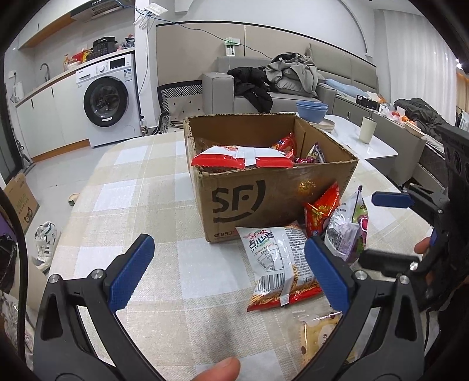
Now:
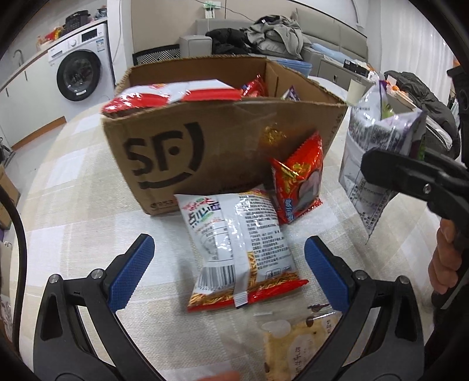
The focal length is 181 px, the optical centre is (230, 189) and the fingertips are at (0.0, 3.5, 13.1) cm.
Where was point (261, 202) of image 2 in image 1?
[298, 232]
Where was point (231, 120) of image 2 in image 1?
[283, 178]
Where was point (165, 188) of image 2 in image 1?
[230, 222]
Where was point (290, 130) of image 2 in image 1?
[319, 182]
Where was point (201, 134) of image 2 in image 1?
[265, 187]
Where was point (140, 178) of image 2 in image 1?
[216, 215]
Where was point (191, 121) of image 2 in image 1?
[260, 179]
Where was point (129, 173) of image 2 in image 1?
[210, 210]
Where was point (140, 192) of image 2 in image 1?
[211, 225]
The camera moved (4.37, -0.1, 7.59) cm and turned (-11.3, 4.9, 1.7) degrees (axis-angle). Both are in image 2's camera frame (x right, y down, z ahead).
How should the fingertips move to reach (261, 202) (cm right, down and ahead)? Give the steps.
Match in image 1: (298, 232)
Lens distortion: too large to triangulate
Estimated depth ≈ 16.6 cm
Right of the camera = (x − centre x) × depth ÷ focal length = (261 − 230) × 16.6 ÷ 181 = 2.8 cm
Down from the camera = (y − centre y) × depth ÷ focal length = (202 − 189) × 16.6 ÷ 181 = 1.2 cm
From the fingertips = (right, down, depth) − fingertips = (2.8, 1.2, 16.6) − (0.0, 3.5, 13.1) = (2.8, -2.3, 3.5) cm
Is that point where the fingertips would close? no
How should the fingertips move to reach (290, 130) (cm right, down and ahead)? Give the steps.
Match in image 1: (319, 182)
Lens distortion: too large to triangulate
Estimated depth ≈ 15.7 cm
Right of the camera ≈ 5.7 cm
Down from the camera ≈ -5.5 cm
From the fingertips = (right, down, depth) − fingertips = (5.7, -5.5, 15.7) − (0.0, 3.5, 13.1) = (5.7, -9.0, 2.6) cm
Is that point where the fingertips would close? no
